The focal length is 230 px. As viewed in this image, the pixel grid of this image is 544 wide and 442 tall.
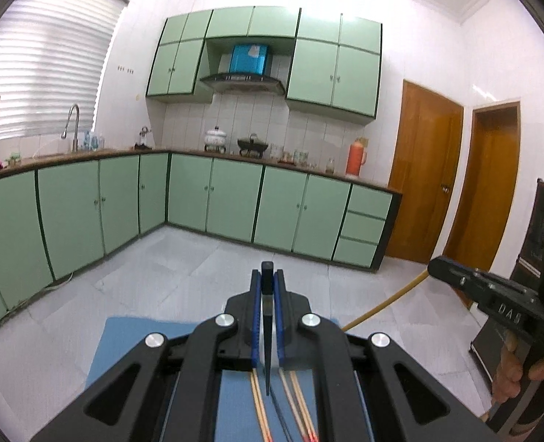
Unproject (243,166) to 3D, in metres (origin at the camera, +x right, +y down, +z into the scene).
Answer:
(-0.237, -0.457, 1.838)

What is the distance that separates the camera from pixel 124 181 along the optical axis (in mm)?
1402

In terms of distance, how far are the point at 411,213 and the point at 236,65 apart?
2428 millimetres

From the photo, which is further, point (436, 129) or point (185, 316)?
point (436, 129)

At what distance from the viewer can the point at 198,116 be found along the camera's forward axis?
2.31 metres

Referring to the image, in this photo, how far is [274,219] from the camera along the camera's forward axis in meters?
1.92

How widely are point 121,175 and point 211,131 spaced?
990mm

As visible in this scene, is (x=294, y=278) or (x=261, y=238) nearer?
(x=294, y=278)

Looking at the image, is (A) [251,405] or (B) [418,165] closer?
(A) [251,405]

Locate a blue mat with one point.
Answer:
(126,349)

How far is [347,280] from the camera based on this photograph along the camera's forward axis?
1737mm

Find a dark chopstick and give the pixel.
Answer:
(267, 349)

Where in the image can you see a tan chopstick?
[386,304]

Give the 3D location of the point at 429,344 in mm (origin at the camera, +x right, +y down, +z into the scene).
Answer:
(1039, 800, 1039)

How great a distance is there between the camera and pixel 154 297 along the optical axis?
3.712ft

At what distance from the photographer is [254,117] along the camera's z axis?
221.7cm

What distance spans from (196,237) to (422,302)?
6.964ft

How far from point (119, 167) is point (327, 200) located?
1.62 metres

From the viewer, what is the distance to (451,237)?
2.06m

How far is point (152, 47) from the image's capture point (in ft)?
5.35
